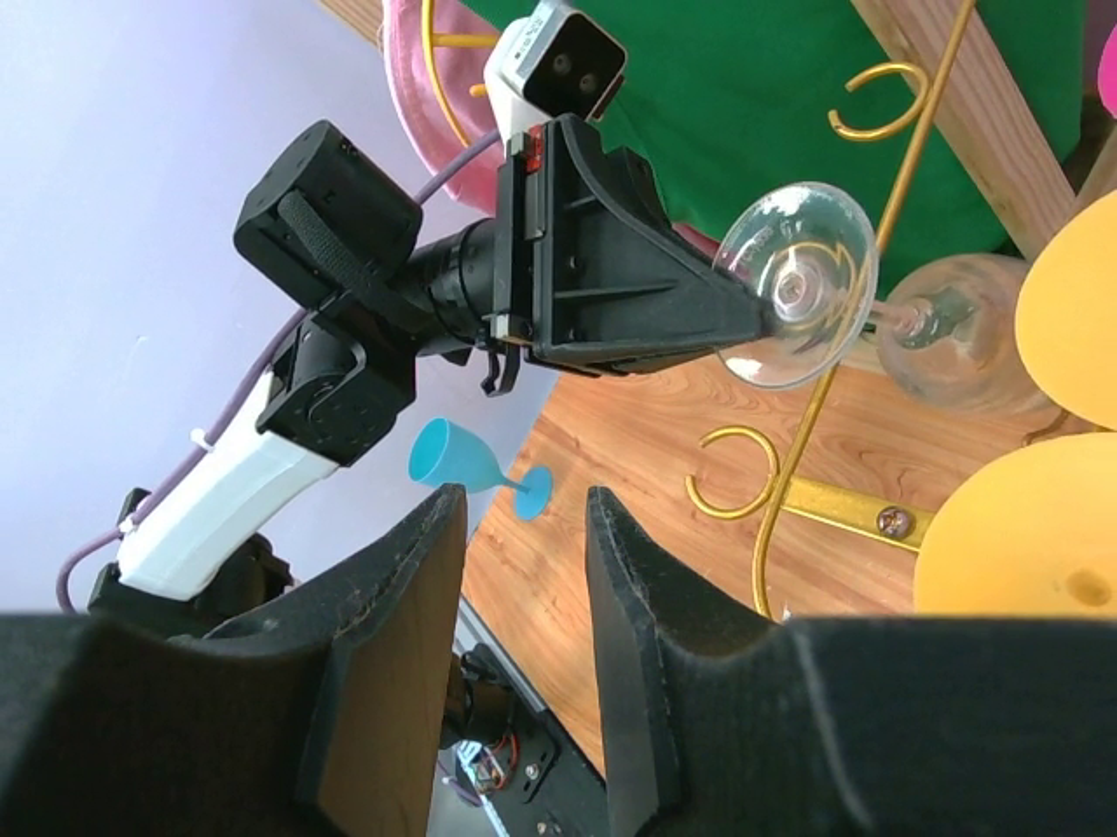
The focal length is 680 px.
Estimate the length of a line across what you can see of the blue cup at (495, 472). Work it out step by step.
Actual size ≈ 18.6 cm
Opposite edges: (413, 444), (550, 492)
Size in the image = √((550 − 413)² + (492 − 444)²) = 145 px
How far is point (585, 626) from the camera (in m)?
0.735
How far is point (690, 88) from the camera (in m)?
0.375
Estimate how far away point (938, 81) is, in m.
0.238
